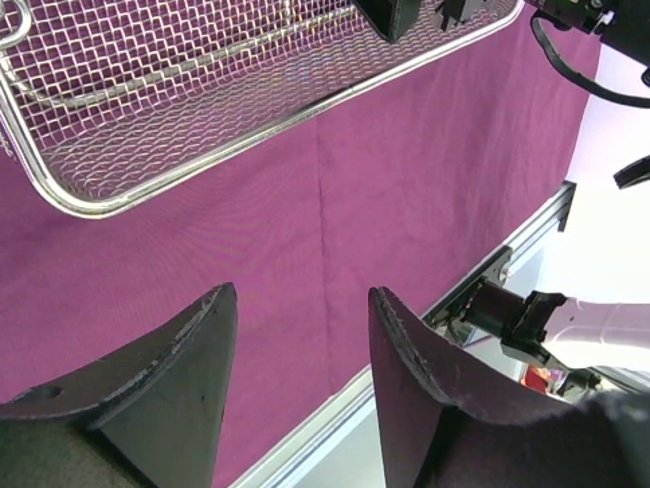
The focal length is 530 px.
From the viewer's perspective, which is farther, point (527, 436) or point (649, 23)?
point (649, 23)

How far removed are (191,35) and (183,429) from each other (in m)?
0.218

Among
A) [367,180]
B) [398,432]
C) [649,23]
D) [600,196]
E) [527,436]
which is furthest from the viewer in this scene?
[600,196]

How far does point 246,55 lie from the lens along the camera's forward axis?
289 millimetres

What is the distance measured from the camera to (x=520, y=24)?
0.509 meters

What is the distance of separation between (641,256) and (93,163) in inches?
34.10

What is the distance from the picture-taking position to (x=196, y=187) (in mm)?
297

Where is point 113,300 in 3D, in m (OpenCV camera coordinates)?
(-0.114, 0.030, 0.285)

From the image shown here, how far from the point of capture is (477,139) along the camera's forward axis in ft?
1.760

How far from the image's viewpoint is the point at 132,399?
7.1 cm

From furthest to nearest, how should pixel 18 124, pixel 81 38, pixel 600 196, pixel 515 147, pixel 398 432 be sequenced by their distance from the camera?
1. pixel 600 196
2. pixel 515 147
3. pixel 81 38
4. pixel 18 124
5. pixel 398 432

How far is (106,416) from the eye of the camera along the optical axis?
0.062 meters

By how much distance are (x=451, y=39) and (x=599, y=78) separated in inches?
21.77

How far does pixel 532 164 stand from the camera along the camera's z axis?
0.682 metres

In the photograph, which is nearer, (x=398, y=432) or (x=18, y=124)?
(x=398, y=432)

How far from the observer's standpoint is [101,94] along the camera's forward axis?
237 mm

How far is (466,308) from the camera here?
67.5 centimetres

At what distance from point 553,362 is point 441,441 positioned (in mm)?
586

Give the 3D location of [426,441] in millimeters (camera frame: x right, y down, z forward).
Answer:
(14, 26, 71)

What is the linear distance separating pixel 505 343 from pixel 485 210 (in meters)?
0.163

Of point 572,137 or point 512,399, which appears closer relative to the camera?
point 512,399

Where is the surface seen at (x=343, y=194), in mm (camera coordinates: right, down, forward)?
(14, -38, 403)

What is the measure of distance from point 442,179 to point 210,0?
1.021ft
